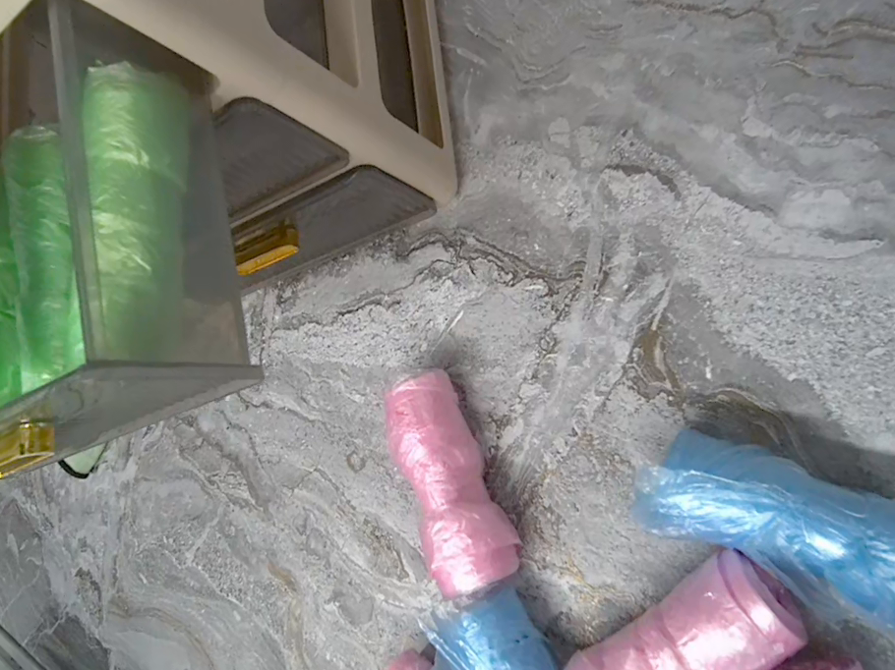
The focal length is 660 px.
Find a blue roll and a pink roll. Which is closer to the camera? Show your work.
Blue roll: at (884, 555), depth ≈ 21.6 cm
Pink roll: at (720, 629), depth ≈ 24.1 cm
Depths: 21.6 < 24.1
Closer to the camera: blue roll
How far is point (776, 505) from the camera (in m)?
0.235
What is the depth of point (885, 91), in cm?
25.8
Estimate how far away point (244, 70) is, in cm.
24.1
